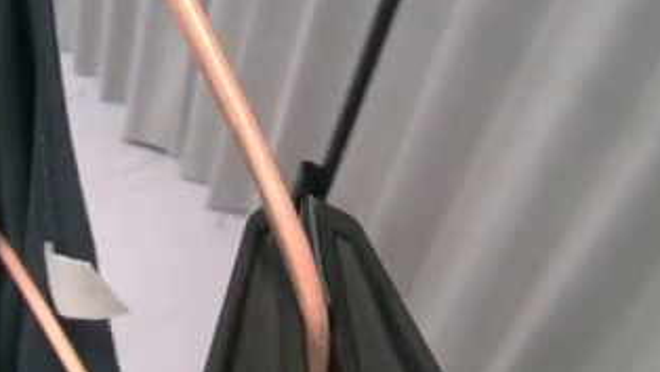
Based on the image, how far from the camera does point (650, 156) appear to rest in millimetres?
1185

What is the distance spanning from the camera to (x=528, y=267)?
140.4 cm

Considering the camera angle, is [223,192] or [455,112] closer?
[455,112]

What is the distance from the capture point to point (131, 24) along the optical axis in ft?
7.10

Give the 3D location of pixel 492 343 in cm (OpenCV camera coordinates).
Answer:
(34.6, 34.3, 150.5)

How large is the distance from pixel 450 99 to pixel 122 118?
123.0 cm

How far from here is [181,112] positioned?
6.740 ft

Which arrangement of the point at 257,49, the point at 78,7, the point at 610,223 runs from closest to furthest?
the point at 610,223 < the point at 257,49 < the point at 78,7

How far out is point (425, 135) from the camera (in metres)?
1.50

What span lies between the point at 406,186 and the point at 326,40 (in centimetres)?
39.5

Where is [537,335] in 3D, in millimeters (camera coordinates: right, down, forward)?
(396, 292, 1361)

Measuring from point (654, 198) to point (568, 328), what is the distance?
298 millimetres

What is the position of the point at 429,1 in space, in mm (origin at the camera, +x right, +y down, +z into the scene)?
(194, -372, 1446)

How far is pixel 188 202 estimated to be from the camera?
1.97m

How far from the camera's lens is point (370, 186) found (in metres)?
1.66

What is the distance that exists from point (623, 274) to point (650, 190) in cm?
16.2

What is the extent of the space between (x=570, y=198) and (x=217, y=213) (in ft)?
3.33

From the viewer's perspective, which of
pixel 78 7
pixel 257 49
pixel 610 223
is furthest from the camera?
pixel 78 7

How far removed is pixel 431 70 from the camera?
1.46m

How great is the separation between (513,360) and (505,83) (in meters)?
0.55

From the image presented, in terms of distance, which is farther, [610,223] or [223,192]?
[223,192]

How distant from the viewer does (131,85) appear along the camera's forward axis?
2.08 m
